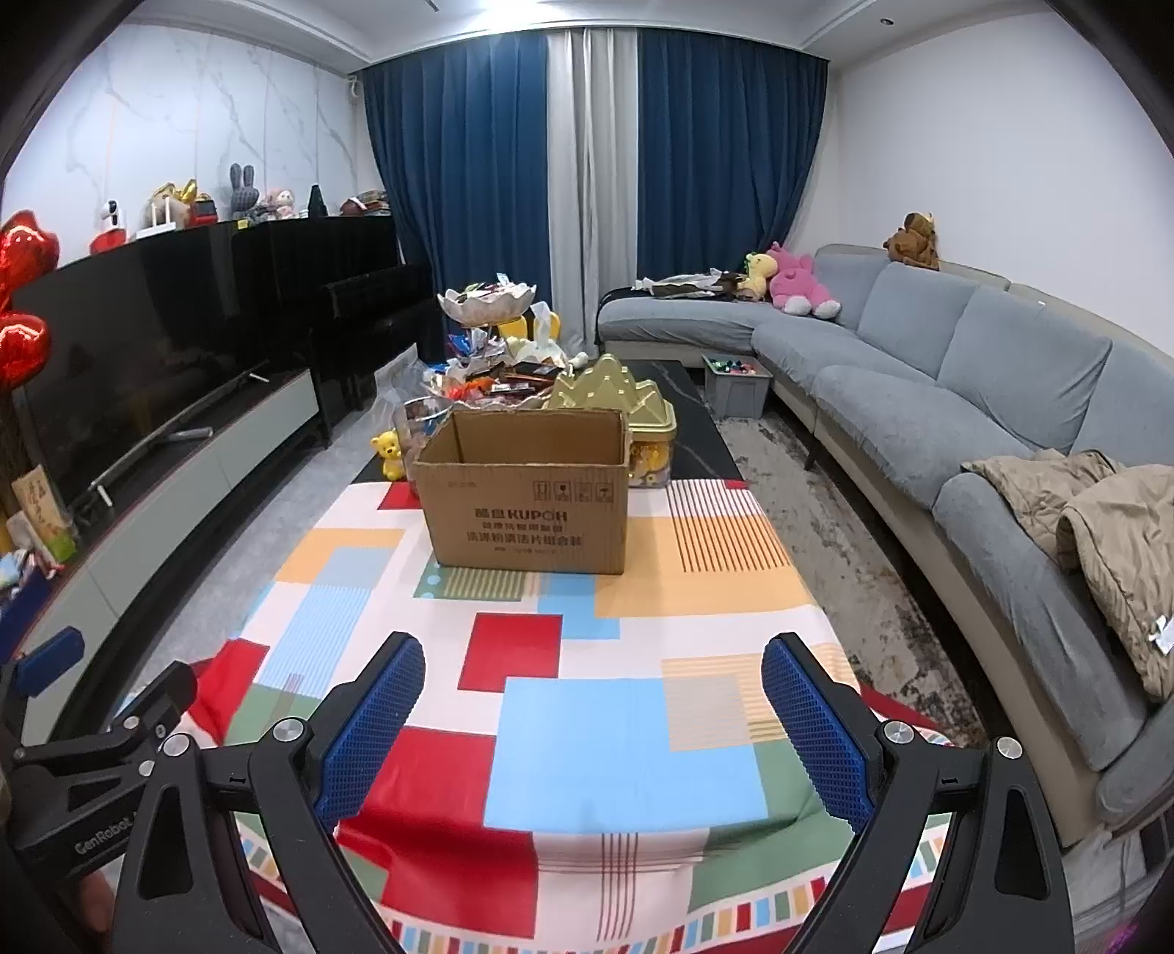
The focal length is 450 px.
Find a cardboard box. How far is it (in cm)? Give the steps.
Pixel: (515, 488)
Edges: (416, 486), (627, 492)
Apparent span = sqrt((627 - 416)^2 + (492 - 486)^2) = 211 px
Physical span: about 23.3 cm
Distance = focal length * physical span / apparent span = 450 * 23.3 / 211 = 49.7 cm
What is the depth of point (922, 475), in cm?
82.1
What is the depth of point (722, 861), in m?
0.264
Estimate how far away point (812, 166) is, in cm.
214.6
